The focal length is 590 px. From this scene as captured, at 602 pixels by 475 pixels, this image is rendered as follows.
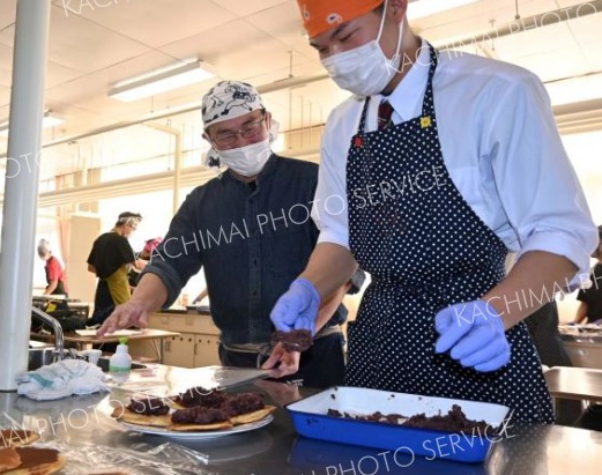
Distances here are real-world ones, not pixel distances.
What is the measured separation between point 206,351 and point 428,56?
17.6ft

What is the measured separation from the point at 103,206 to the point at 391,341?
36.4ft

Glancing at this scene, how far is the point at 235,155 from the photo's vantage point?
211cm

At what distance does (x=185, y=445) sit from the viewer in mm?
1094

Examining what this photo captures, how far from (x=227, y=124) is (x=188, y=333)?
15.7ft

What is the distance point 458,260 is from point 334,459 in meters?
0.51

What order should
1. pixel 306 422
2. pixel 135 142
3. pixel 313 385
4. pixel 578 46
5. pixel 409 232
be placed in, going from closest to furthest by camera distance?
pixel 306 422
pixel 409 232
pixel 313 385
pixel 578 46
pixel 135 142

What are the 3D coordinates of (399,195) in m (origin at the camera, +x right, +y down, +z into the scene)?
(0.22, -0.09, 1.33)

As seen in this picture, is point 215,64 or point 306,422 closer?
point 306,422

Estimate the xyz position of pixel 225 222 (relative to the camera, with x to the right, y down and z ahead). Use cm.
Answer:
(-28, -6, 216)

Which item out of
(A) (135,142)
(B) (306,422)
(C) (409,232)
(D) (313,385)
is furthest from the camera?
(A) (135,142)

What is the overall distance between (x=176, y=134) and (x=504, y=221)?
673cm

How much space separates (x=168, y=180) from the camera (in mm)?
8080

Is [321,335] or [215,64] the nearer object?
[321,335]

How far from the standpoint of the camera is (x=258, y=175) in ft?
7.21

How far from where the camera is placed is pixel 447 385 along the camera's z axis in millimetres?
1275

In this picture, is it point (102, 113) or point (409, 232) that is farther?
point (102, 113)

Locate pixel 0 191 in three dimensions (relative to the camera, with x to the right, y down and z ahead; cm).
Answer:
(-680, -105, 1325)

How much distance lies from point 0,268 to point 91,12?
375 cm

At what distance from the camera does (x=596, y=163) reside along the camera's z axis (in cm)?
607

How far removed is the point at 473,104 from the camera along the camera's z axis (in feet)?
4.23

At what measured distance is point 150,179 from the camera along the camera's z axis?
8.20 meters

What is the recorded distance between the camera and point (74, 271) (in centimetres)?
1064
